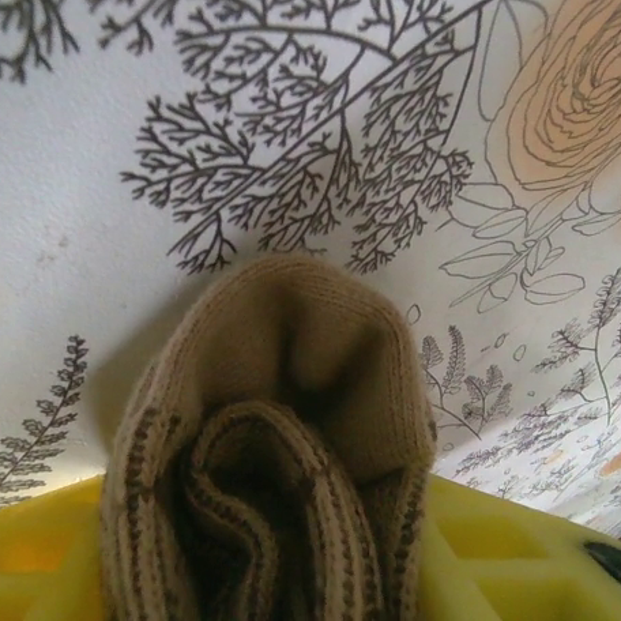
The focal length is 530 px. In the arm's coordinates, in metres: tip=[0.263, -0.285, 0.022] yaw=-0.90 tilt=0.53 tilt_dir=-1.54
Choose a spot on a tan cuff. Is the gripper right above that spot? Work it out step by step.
Tan cuff: pixel (275, 376)
Going straight down, the gripper lands at: (234, 448)
Gap right in the image ≈ 0.006 m
Gap up in the image ≈ 0.025 m
Image right, in the arm's axes = (cos(yaw), sin(yaw)) = (cos(-0.90), sin(-0.90)) = (0.622, -0.783)
Image up, in the arm's axes = (-sin(yaw), cos(yaw)) = (0.783, 0.622)
Move = gap right × image right + gap up × image up = 0.006 × (0.622, -0.783) + 0.025 × (0.783, 0.622) = (0.023, 0.011) m
New position = tip + move = (0.263, -0.285) + (0.023, 0.011) = (0.286, -0.274) m
Length of the move = √(0.023² + 0.011²) = 0.025 m
Lined up (within 0.02 m)? 0.025 ≥ 0.02, so no
